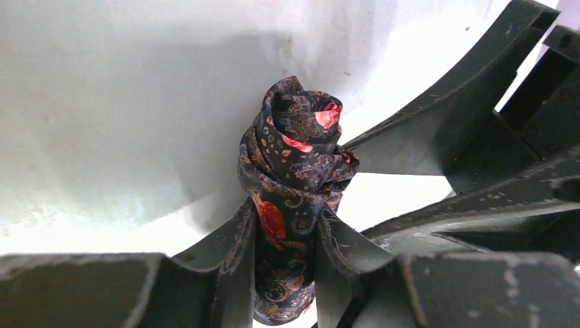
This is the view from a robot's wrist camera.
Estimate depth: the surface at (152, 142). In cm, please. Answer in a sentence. The surface at (152, 142) is at a depth of 12.0cm.
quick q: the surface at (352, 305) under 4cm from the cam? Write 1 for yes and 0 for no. 0
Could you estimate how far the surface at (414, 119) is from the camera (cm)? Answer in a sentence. In this image, the depth of the surface at (414, 119) is roughly 15.4cm.
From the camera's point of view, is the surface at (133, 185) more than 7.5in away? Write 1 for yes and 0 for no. 0
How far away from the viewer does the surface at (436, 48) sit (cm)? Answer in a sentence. The surface at (436, 48) appears at a camera distance of 25.9cm.
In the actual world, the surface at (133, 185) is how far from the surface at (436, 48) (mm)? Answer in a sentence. The surface at (436, 48) lies at a distance from the surface at (133, 185) of about 263mm.
